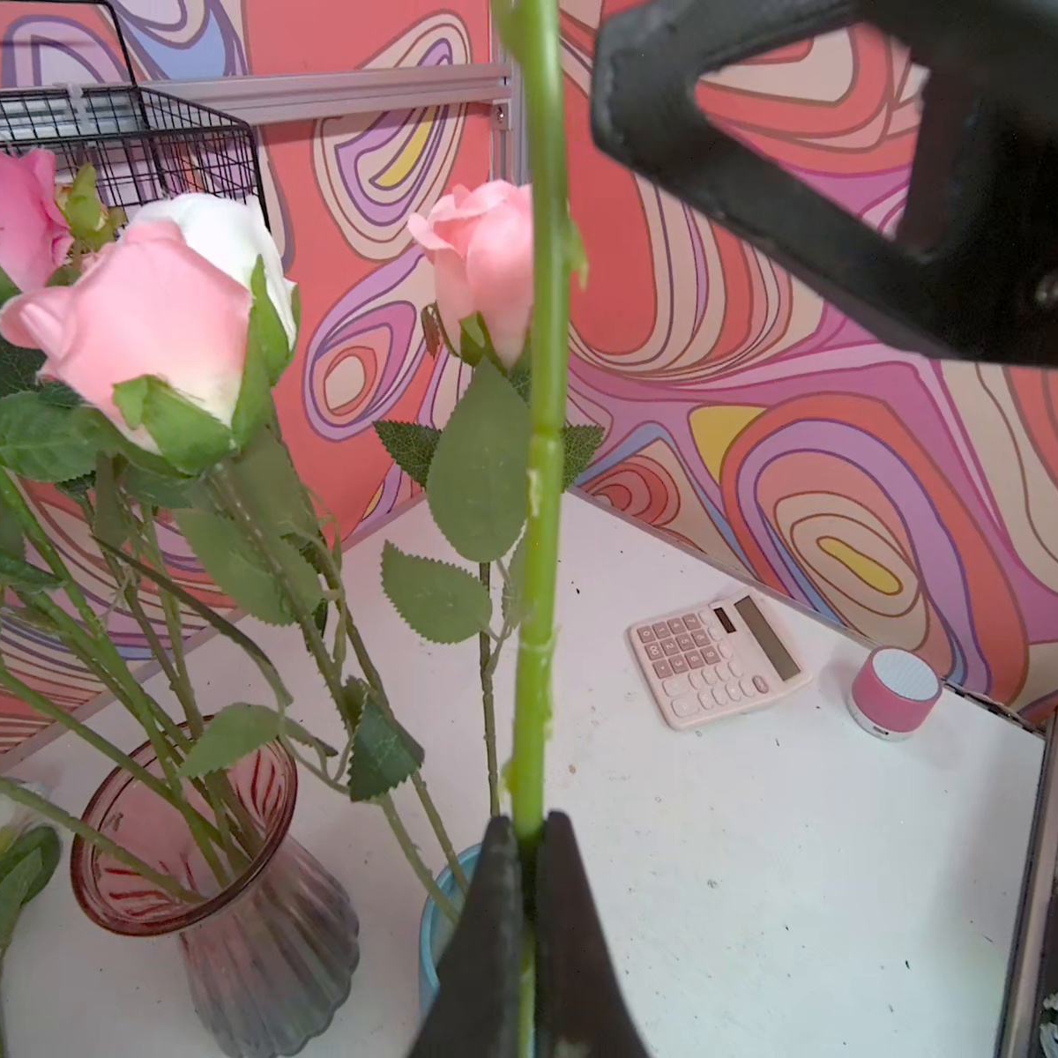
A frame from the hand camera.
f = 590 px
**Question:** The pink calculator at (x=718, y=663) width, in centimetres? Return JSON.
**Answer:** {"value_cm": 14.7}

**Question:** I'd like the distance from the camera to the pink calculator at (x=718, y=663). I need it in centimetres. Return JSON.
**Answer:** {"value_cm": 58.9}

